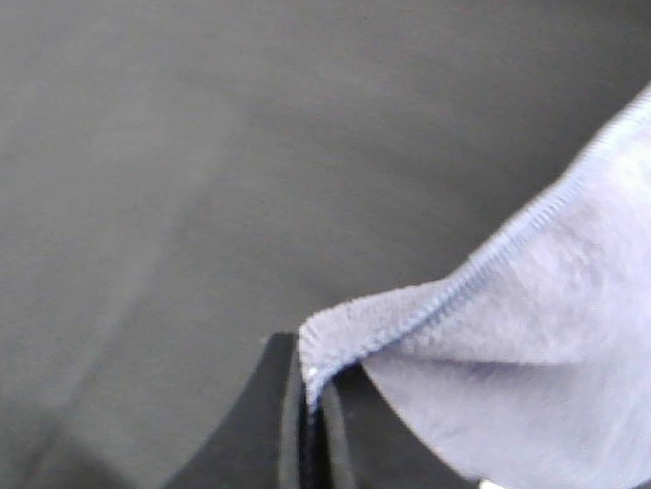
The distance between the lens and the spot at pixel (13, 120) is 25.5 in.
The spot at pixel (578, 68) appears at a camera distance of 17.7 in.
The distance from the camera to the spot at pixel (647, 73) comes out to 17.0 in.
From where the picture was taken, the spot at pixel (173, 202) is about 21.6 in away.
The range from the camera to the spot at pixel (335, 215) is 19.3 in.
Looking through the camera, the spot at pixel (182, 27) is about 23.4 in away.
